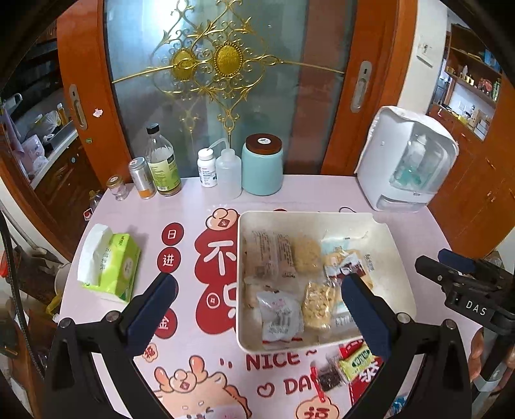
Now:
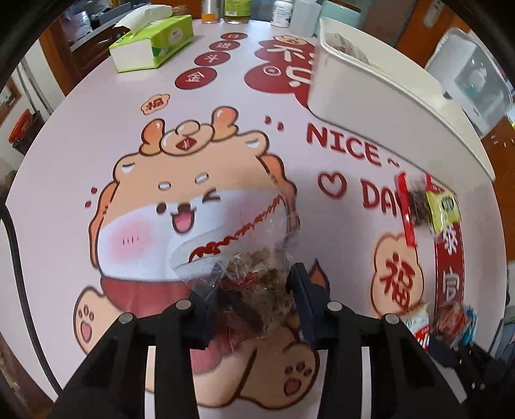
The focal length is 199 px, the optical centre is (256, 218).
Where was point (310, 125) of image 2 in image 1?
[247, 356]
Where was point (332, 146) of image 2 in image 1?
[263, 366]
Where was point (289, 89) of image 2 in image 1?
[228, 323]
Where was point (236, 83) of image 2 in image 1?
[193, 327]
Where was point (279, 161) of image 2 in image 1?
[234, 388]
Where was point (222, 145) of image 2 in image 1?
[203, 384]
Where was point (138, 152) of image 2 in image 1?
[160, 390]
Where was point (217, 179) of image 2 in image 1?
[208, 402]
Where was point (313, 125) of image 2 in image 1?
[250, 355]
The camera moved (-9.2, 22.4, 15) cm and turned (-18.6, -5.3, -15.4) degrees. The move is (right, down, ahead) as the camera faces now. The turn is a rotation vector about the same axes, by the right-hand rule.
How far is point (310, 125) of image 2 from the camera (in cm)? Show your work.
Same point in image 1: (247, 356)
Lens distortion: too large to triangulate
Depth by eye: about 18.9 cm
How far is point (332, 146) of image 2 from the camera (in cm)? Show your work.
Same point in image 1: (263, 366)
Lens distortion: too large to triangulate
Depth by eye: about 18.2 cm
